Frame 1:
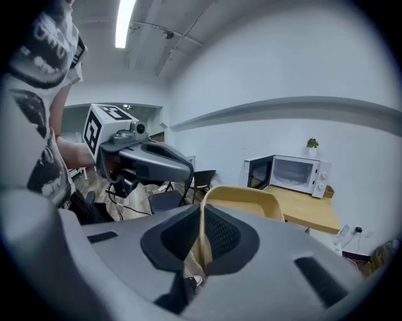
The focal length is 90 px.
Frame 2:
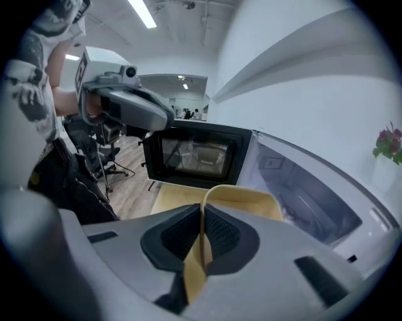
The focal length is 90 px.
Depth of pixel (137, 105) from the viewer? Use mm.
81 mm.

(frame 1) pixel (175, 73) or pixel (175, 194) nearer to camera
Pixel (175, 194).

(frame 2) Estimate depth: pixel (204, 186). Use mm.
352 mm.

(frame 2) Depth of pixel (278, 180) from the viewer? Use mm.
360 mm.

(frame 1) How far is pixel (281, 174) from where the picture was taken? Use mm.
703 mm.

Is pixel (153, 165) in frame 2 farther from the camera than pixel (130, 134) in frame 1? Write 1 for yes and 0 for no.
1

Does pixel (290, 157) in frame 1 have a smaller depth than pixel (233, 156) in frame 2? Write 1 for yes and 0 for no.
0

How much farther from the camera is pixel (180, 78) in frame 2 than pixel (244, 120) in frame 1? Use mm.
2717 mm.

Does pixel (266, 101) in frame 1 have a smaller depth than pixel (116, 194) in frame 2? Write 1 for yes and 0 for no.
1

